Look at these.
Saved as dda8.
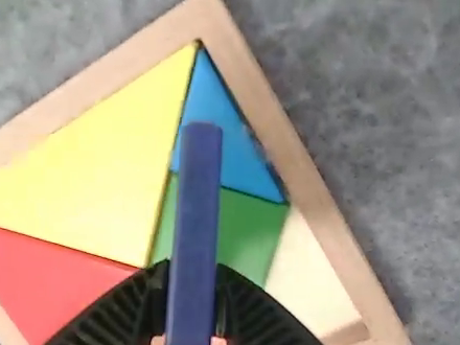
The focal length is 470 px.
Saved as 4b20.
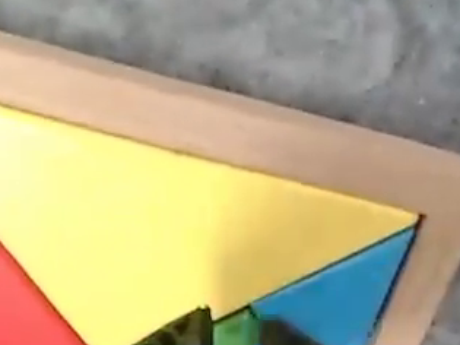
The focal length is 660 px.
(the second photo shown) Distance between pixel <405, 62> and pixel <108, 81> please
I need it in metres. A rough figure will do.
0.05
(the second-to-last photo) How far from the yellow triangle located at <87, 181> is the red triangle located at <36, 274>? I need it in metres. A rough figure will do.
0.04
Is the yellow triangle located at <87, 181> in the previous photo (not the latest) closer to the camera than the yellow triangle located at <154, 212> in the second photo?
No.
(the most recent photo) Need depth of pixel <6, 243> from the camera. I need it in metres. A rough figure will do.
0.13
